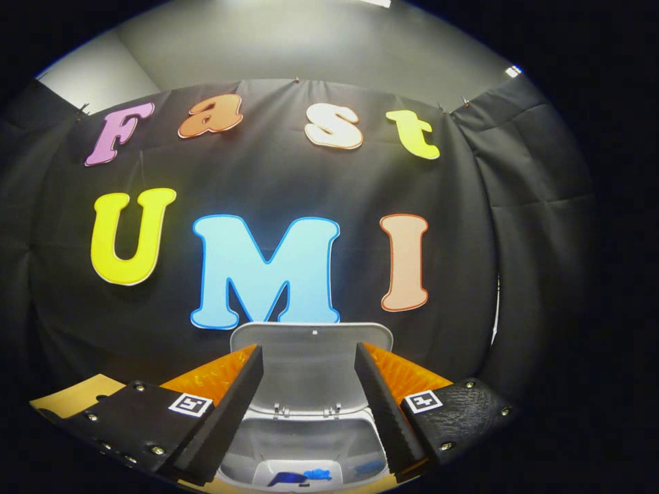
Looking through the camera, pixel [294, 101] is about 0.577 metres away.
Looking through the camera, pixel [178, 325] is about 0.397 metres away.
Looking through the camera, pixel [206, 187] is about 0.463 metres away.
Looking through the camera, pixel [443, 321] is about 0.572 metres away.
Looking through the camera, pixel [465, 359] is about 0.555 metres away.
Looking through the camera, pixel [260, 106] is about 0.540 metres away.
